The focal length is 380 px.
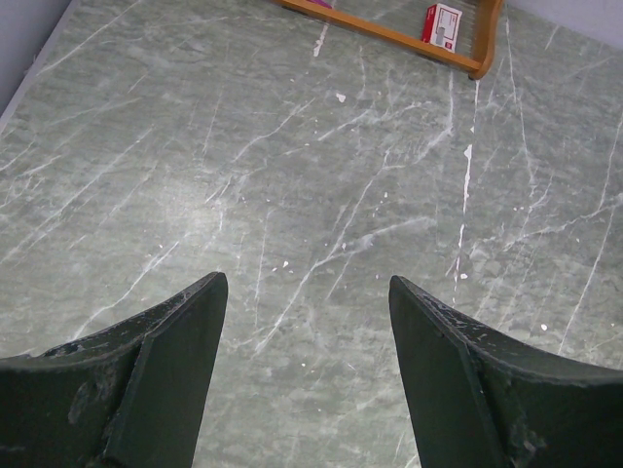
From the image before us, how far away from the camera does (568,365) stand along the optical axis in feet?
0.221

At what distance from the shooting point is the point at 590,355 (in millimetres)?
439

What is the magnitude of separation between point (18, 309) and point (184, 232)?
0.159m

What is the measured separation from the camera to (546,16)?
588 mm

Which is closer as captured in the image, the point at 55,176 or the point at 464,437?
the point at 464,437

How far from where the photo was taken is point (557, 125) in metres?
0.530

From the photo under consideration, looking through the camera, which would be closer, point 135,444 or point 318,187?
point 135,444

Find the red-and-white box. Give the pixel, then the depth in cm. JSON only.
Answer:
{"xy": [443, 24], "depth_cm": 50.5}

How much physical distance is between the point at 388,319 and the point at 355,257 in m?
0.073

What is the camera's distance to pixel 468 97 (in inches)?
20.14

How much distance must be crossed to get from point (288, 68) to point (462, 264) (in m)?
0.314

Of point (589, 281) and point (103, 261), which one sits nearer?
point (103, 261)

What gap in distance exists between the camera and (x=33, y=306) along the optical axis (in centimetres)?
34.0

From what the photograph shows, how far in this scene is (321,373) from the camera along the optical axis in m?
0.374

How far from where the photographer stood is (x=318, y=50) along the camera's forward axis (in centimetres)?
48.3

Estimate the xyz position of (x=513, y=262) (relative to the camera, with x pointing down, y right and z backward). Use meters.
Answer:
(0.031, 0.243, -0.453)

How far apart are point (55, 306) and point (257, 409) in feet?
0.679

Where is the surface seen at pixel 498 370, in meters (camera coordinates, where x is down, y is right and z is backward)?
(0.022, 0.032, -0.063)
